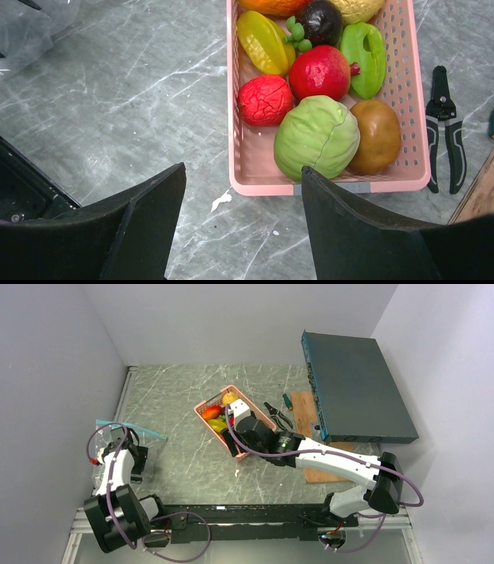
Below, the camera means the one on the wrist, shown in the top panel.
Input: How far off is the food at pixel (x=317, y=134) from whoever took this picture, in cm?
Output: 24.1
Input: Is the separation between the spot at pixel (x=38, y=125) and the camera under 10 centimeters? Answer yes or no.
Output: No.
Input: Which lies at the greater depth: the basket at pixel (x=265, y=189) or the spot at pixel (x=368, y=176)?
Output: spot at pixel (x=368, y=176)
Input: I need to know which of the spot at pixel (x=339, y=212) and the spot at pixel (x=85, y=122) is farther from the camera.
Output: spot at pixel (x=85, y=122)
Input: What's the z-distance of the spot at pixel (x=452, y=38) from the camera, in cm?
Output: 36.7
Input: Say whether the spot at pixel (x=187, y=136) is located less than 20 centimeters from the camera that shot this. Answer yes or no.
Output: No.
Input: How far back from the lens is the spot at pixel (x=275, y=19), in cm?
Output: 35.0
